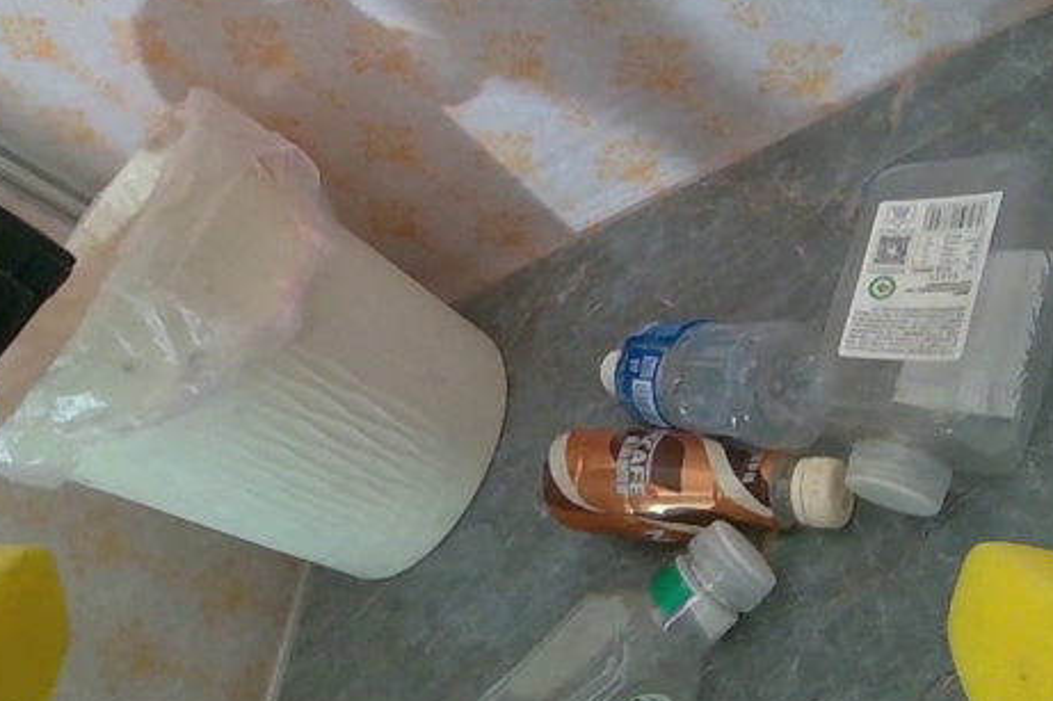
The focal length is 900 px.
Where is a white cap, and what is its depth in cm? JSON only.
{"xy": [898, 476], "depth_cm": 37.2}
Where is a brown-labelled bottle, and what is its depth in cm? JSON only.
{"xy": [645, 485], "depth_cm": 45.8}
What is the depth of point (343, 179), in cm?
74.6
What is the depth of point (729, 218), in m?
0.604
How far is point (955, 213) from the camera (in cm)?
40.7
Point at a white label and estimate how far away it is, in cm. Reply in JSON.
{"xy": [923, 263], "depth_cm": 40.7}
